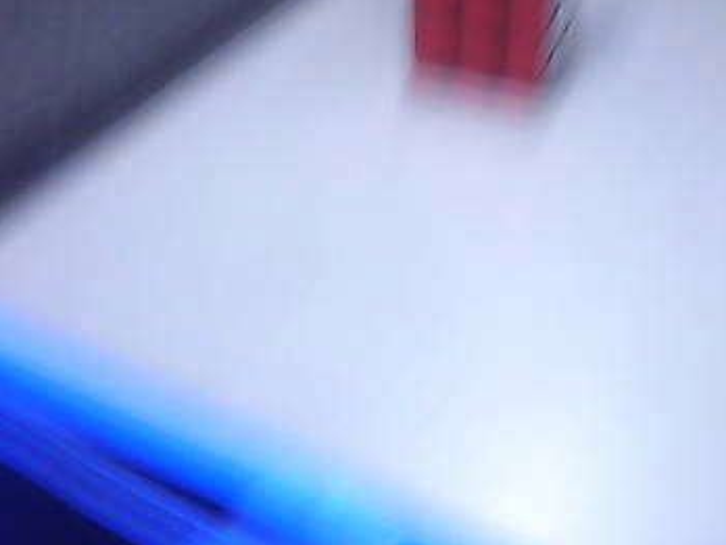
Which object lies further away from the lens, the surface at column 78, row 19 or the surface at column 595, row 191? It would be the surface at column 78, row 19.
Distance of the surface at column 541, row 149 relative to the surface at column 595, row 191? Looks like 3.1 cm.
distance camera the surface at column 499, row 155 34.9 cm from the camera.
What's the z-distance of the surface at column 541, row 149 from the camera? Somewhere near 35.0 cm.
